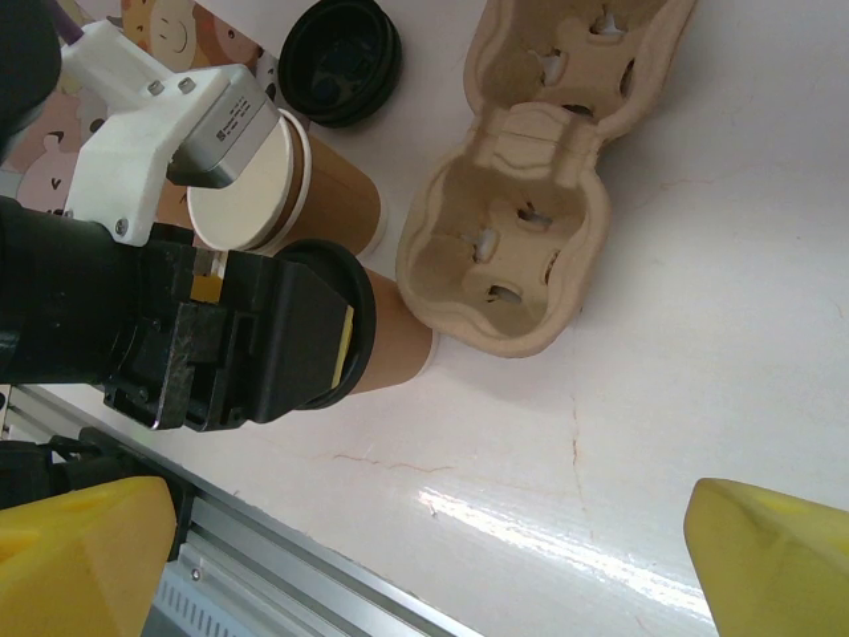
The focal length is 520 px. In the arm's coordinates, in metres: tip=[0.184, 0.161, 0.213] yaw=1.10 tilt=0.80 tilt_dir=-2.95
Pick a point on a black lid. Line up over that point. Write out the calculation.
Black lid: at (340, 59)
Going straight down, the gripper lands at: (639, 431)
Error right in the image ~ -0.188 m
Error up in the image ~ 0.257 m
Image right, in the arm's axes = (cos(yaw), sin(yaw)) = (cos(1.10), sin(1.10)) = (0.454, 0.891)
Image up, in the arm's axes = (-sin(yaw), cos(yaw)) = (-0.891, 0.454)
Move = error right * image right + error up * image up = -0.188 * (0.454, 0.891) + 0.257 * (-0.891, 0.454) = (-0.314, -0.051) m
Target = tip + move = (0.184, 0.161) + (-0.314, -0.051) = (-0.130, 0.110) m
Length of the move = sqrt((-0.314)**2 + (-0.051)**2) = 0.318 m
Lined up before the move (within 0.02 m)? 0.318 >= 0.02, so no
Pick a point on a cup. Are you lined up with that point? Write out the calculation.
Cup: at (296, 191)
Going straight down, the gripper lands at: (639, 431)
Error right in the image ~ -0.150 m
Error up in the image ~ 0.125 m
Image right, in the arm's axes = (cos(yaw), sin(yaw)) = (cos(1.10), sin(1.10)) = (0.454, 0.891)
Image up, in the arm's axes = (-sin(yaw), cos(yaw)) = (-0.891, 0.454)
Move = error right * image right + error up * image up = -0.150 * (0.454, 0.891) + 0.125 * (-0.891, 0.454) = (-0.179, -0.077) m
Target = tip + move = (0.184, 0.161) + (-0.179, -0.077) = (0.005, 0.084) m
Length of the move = sqrt((-0.179)**2 + (-0.077)**2) = 0.195 m
Lined up (within 0.02 m)? 0.195 >= 0.02, so no
